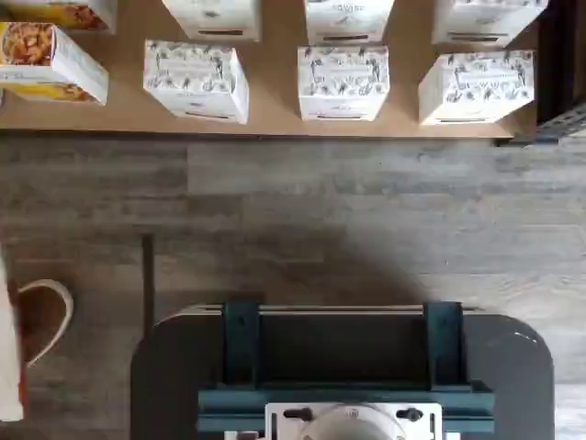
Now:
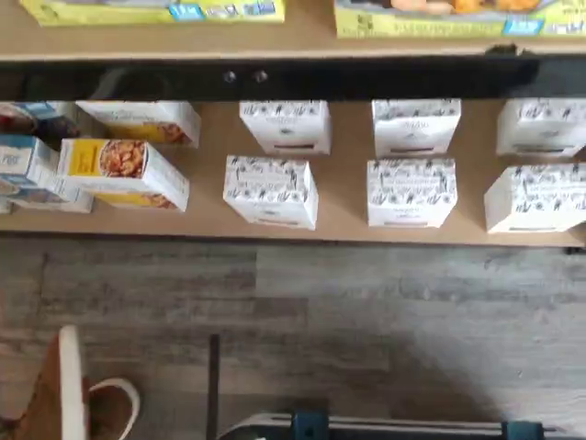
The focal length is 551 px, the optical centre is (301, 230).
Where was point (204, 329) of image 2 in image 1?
[135, 229]
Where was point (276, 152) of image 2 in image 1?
[202, 38]
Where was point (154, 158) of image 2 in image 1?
[64, 44]
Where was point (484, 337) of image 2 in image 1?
[414, 228]
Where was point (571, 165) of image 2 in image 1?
[503, 53]
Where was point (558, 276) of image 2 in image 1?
[487, 167]
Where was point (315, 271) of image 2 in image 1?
[248, 167]
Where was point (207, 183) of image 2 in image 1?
[128, 73]
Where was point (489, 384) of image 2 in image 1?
[416, 272]
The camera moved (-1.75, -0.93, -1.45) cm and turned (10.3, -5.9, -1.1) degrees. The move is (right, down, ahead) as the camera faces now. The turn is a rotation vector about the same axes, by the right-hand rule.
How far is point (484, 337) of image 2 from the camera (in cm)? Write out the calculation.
In image 1: (414, 228)
Lens distortion: small
With the camera's turn undone = (414, 228) rotated by (-10.3, 5.9, 1.1) degrees = (476, 332)
Disparity in x = 476 - 484 = -8 px, too small to triangulate
Depth by eye ≈ 96.2 cm
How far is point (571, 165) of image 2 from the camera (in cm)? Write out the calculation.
In image 1: (503, 53)
Lens distortion: small
With the camera's turn undone = (503, 53) rotated by (-10.3, 5.9, 1.1) degrees = (563, 157)
Disparity in x = 563 - 571 = -8 px, too small to triangulate
Depth by eye ≈ 75.0 cm
